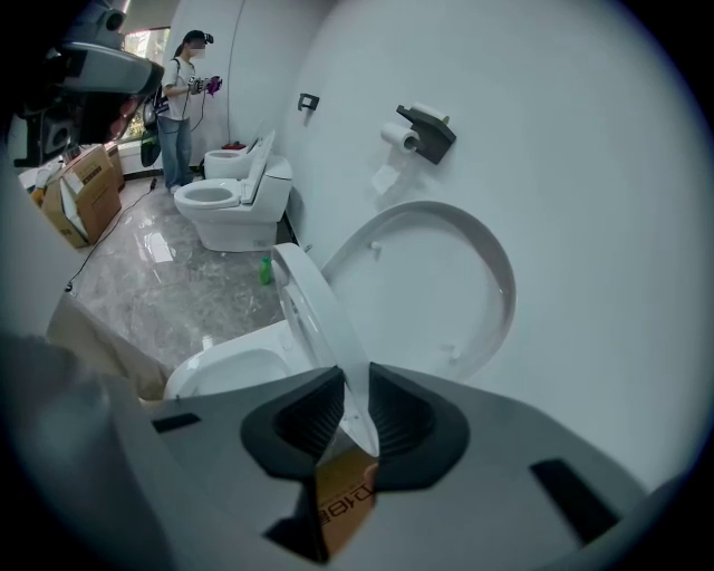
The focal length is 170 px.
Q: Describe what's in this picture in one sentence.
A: A fisheye wrist view of a black-fingered gripper at a white toilet with its lid up, in a white-walled room with more toilets, cardboard boxes and a person standing in the background holding a device.
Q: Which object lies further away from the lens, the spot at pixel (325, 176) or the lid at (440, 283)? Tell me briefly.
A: The spot at pixel (325, 176) is the more distant one.
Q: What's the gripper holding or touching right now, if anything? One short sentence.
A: It's gripping the edge of a raised white toilet seat.
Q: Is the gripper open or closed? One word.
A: Closed
